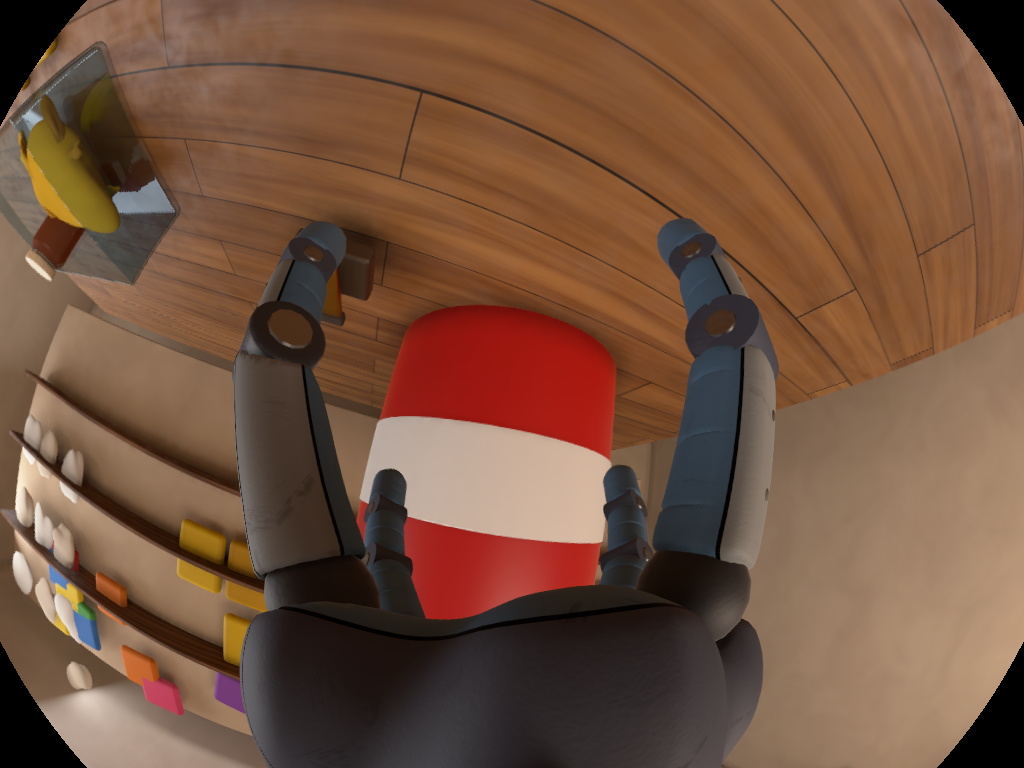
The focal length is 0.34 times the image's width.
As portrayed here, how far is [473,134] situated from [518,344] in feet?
0.785

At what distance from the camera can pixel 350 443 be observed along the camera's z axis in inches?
46.83

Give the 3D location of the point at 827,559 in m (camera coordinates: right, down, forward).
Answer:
(1.639, 0.912, 1.088)

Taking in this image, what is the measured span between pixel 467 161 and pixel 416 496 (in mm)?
319

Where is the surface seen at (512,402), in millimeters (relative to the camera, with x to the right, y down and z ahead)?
(1, 20, 373)

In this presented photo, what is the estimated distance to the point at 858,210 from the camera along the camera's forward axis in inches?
6.20

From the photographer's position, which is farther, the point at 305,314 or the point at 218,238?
the point at 218,238

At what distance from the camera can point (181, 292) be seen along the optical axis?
1.537 ft

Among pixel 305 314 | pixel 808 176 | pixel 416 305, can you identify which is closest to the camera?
pixel 305 314

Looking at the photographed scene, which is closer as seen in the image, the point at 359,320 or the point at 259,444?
the point at 259,444

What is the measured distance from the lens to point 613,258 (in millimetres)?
307

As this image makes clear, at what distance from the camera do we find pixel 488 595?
0.299 m

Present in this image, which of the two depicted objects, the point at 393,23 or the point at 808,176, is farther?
the point at 808,176

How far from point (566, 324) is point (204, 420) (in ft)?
4.535

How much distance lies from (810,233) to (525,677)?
356mm

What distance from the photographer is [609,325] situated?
0.416 meters

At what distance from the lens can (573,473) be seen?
37.4 centimetres

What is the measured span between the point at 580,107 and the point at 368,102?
0.152 meters

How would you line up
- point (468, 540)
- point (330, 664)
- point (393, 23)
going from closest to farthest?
point (330, 664) → point (393, 23) → point (468, 540)

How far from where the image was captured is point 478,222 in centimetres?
29.2

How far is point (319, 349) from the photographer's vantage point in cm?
6.3

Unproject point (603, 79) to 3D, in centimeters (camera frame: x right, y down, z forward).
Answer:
(5.7, -18.9, 15.0)

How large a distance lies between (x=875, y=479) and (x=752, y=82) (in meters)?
1.986
